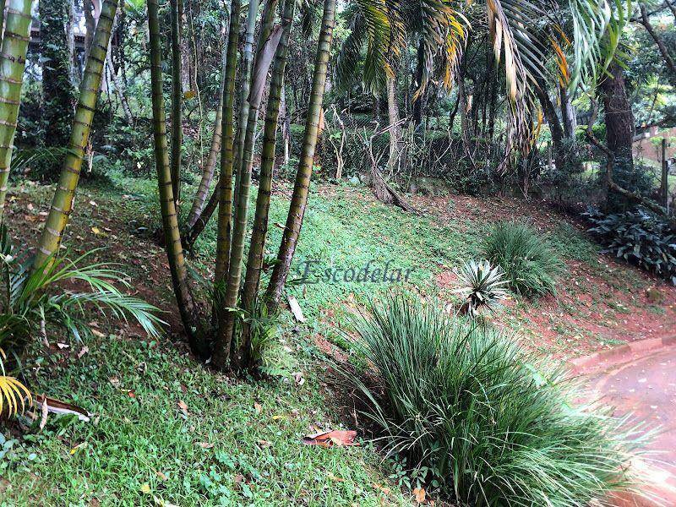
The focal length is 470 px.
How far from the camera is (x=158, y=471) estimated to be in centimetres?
246

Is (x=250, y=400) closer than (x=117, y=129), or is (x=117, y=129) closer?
(x=250, y=400)

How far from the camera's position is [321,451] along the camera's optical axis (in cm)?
321

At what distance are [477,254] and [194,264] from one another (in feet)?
18.5

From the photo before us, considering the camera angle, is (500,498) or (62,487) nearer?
(62,487)

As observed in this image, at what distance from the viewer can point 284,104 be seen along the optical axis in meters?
9.89

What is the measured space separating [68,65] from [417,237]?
20.2ft

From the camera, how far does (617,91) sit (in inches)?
471

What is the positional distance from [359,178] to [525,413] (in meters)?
7.62

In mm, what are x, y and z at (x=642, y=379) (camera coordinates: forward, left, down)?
(6688, -4306, 1785)

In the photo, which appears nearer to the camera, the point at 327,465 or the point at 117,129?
the point at 327,465

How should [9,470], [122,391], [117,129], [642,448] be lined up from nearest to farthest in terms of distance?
1. [9,470]
2. [122,391]
3. [642,448]
4. [117,129]

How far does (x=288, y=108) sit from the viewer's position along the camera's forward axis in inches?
420

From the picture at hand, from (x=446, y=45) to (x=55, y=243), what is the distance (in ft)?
13.6

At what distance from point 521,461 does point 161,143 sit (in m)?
3.22

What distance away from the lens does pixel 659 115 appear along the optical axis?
1691 cm

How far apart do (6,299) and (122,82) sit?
368 inches

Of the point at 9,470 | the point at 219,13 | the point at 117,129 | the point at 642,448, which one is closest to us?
the point at 9,470

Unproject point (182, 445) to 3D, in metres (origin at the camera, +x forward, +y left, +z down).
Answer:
(2.70, 0.88, 1.10)

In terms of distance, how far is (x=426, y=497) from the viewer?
329 centimetres

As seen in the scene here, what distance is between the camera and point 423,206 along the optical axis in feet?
34.7

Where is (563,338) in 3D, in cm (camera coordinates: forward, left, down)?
(745, -355, 134)

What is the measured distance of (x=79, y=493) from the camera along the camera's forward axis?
213 cm
